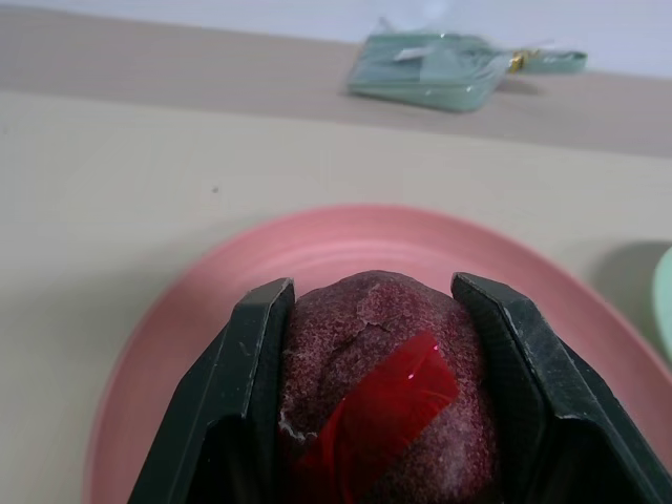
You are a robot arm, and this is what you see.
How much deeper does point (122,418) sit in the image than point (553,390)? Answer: 6.0 cm
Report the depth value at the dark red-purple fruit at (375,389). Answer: 6.6 cm
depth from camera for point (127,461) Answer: 11.3 cm
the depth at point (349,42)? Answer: 44.4 cm
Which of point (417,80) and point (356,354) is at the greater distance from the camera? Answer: Point (417,80)
